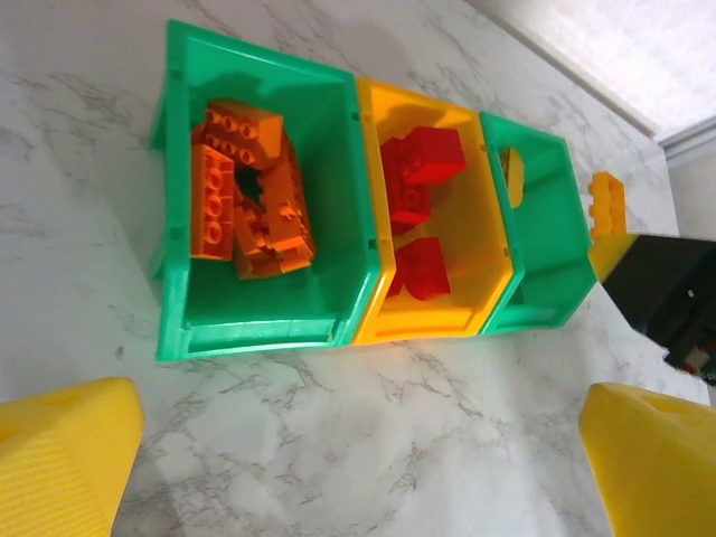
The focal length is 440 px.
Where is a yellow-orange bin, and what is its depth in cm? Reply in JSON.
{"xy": [465, 220], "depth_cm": 35.6}
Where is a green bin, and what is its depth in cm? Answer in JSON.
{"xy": [197, 304], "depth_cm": 27.7}
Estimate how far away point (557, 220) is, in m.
0.420
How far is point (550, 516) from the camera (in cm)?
39.1
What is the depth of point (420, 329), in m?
0.323
